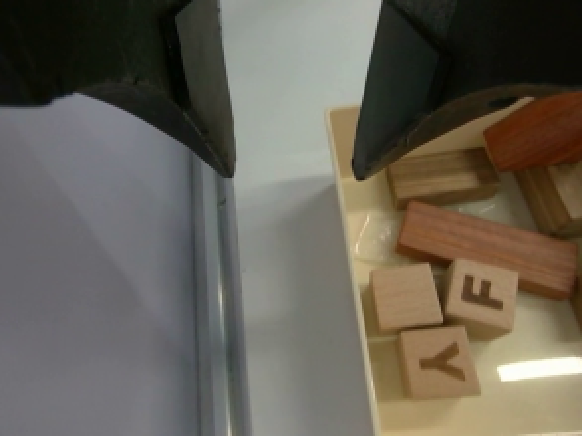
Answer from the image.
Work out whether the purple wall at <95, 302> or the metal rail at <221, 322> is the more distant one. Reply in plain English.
It's the metal rail.
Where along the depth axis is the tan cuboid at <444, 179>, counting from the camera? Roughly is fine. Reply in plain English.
The depth is 228 mm.
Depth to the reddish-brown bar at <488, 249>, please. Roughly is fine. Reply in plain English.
About 205 mm.
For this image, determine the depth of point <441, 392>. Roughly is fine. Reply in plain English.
Maybe 169 mm.
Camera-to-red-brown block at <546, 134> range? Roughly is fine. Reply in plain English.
The depth is 193 mm.
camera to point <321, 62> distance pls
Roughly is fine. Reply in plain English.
I'd say 314 mm.
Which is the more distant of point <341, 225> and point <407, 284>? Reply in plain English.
Point <341, 225> is the farther one.
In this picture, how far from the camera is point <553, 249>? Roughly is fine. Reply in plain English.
Close to 201 mm.
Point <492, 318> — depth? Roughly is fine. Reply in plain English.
Approximately 178 mm.
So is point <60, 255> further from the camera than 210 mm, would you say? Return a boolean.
False
